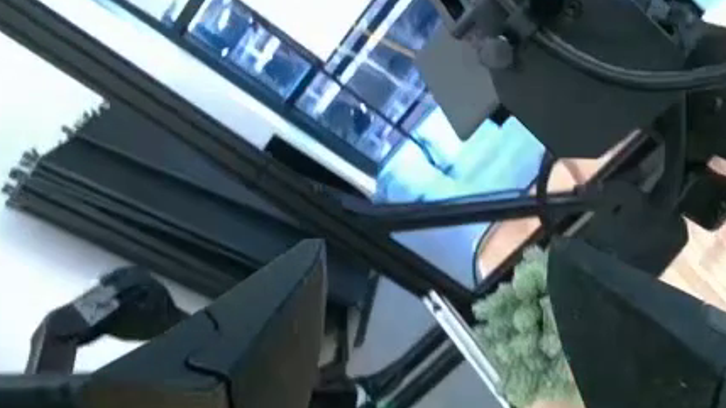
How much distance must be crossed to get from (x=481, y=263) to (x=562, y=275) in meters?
0.716

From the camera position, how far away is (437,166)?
11.303 feet

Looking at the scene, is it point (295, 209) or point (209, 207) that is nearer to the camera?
point (295, 209)

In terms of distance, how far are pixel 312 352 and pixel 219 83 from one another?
3.753m

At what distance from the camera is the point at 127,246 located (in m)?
2.676

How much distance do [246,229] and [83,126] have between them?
954 millimetres

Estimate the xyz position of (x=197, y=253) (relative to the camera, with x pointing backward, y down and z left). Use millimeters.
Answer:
(-2829, 243, 832)

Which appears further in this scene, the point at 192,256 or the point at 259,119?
the point at 259,119

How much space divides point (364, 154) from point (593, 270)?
381.6cm

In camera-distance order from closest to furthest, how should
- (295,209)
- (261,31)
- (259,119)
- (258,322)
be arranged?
(258,322) → (295,209) → (261,31) → (259,119)

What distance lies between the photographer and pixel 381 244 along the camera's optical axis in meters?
0.631

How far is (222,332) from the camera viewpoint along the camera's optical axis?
6.9 centimetres

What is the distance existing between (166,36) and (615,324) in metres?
3.830

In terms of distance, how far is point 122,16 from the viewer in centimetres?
343.4

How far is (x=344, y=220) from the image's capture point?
0.616 metres

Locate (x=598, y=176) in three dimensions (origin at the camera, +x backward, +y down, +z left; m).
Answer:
(-0.664, -0.034, -0.291)

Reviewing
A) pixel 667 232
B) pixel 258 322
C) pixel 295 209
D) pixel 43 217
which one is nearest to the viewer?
pixel 258 322

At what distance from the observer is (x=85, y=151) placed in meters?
2.750

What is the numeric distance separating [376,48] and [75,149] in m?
1.755

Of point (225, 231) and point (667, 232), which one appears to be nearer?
point (667, 232)

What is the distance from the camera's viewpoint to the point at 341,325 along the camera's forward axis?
122.64 inches

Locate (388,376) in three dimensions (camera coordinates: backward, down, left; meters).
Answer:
(-0.816, 0.250, -0.038)

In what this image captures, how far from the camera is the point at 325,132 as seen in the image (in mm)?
3817
